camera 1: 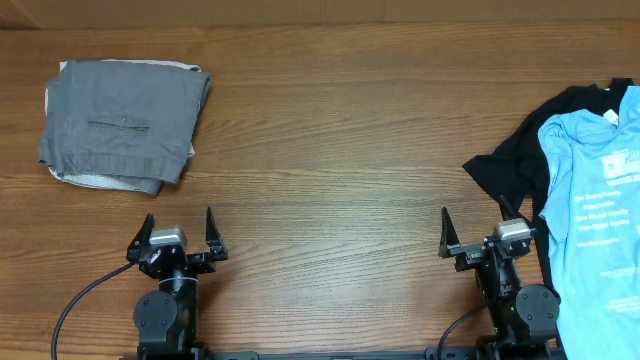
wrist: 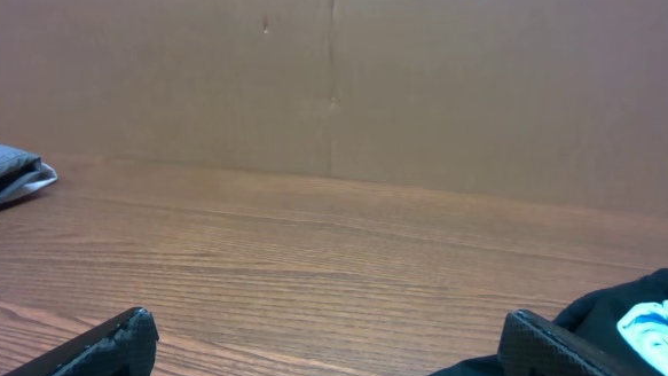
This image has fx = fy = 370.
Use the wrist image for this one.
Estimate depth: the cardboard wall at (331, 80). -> 56.2 cm from the camera.
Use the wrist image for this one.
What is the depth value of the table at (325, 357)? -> The depth is 30.7 cm.
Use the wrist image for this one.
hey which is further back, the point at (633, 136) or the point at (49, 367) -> The point at (633, 136) is further.
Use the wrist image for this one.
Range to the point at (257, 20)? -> Estimated at 54.0 cm.
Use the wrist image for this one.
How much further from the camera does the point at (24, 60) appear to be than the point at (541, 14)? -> The gap is 15.2 cm.
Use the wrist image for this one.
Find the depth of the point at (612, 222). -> 53.5 cm, roughly.
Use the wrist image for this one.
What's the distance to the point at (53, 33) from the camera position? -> Depth: 60.1 cm.
